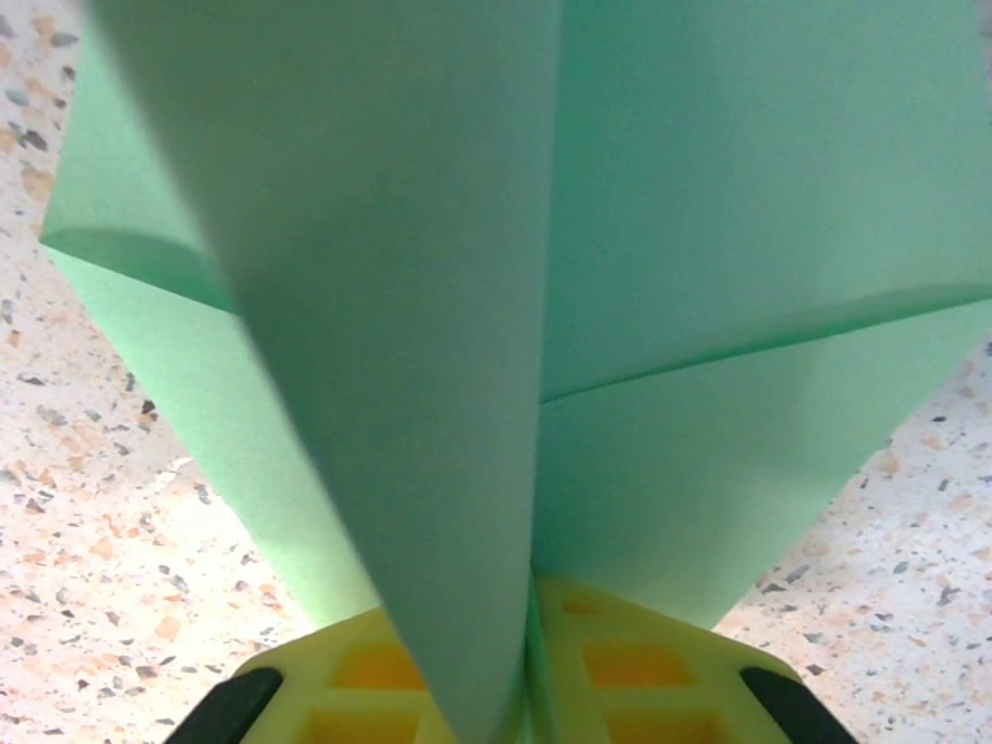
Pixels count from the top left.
Input: In this picture, the paper at (800, 155) is left of the gripper or right? Format: JSON
Output: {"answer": "right"}
Input: From where this photo was taken, how far away is the paper at (800, 155)? Answer in millimetres. Format: JSON
Output: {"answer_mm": 68}
Input: Up or down relative to the camera picture to get the arm pointing at the paper at (800, 155)? Format: JSON
Output: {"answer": "up"}
